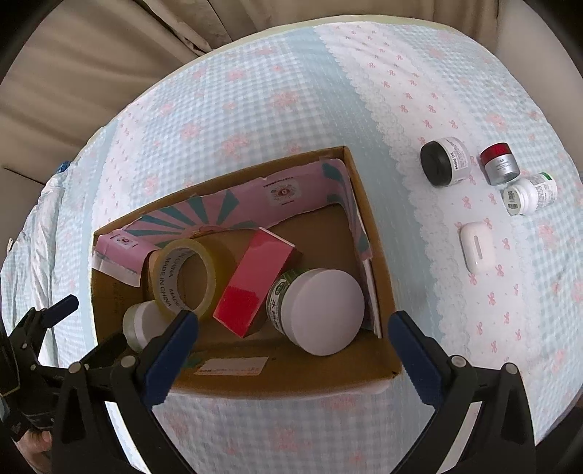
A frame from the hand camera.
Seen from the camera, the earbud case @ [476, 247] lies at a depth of 8.1 inches.
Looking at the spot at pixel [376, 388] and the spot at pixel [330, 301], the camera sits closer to the spot at pixel [376, 388].
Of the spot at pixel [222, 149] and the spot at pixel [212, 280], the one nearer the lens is the spot at pixel [212, 280].
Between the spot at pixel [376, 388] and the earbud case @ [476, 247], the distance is 8.3 inches.
